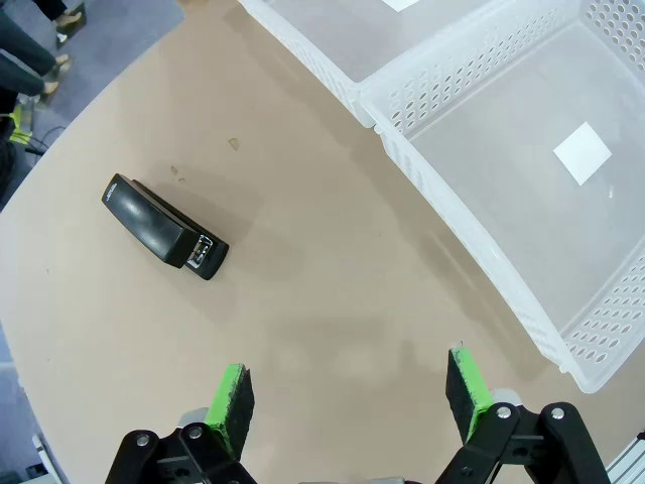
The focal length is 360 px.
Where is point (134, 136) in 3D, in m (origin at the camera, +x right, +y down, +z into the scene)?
(-0.192, -0.122, 0.309)

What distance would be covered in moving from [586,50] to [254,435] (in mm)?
452

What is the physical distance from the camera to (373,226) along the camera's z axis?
0.259m

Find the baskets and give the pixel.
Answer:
(459,232)

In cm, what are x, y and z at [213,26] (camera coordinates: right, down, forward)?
(-12.2, -24.6, 31.4)

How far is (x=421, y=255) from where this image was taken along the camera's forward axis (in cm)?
25.1

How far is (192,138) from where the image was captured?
0.969ft

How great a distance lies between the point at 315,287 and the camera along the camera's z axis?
0.855 feet

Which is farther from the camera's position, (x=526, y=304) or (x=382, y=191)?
(x=382, y=191)

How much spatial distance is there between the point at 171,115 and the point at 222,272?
0.537 ft

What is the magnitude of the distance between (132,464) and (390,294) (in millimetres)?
199

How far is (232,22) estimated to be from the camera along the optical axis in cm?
31.0

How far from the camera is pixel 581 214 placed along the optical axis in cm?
23.0

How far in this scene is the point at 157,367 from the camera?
27.4 cm

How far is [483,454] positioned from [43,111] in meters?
2.557

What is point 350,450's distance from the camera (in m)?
0.241

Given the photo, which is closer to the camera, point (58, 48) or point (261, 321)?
point (261, 321)

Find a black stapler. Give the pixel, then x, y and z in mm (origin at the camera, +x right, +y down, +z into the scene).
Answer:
(163, 228), at (-113, -22, 230)

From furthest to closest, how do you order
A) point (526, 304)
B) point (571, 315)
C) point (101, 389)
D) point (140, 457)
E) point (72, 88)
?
1. point (72, 88)
2. point (101, 389)
3. point (571, 315)
4. point (526, 304)
5. point (140, 457)
